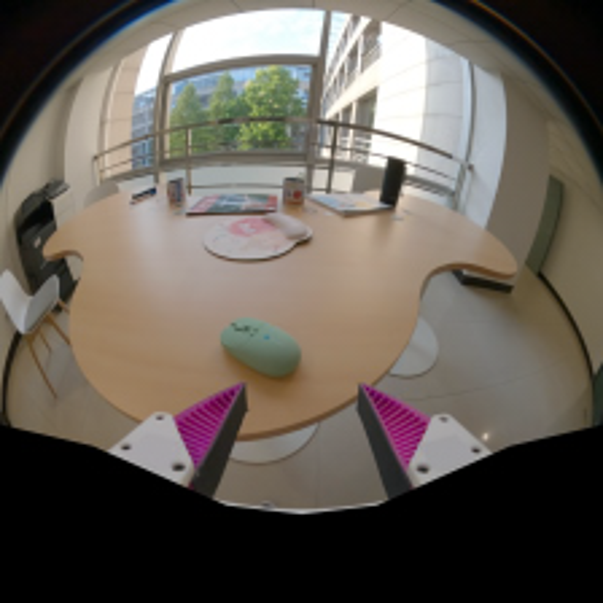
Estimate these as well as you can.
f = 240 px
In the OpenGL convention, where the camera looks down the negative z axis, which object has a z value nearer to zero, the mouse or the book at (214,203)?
The mouse.
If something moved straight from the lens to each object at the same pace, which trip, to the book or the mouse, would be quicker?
The mouse.
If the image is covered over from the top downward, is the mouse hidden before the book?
No.
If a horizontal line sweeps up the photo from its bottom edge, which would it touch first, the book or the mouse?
The mouse.
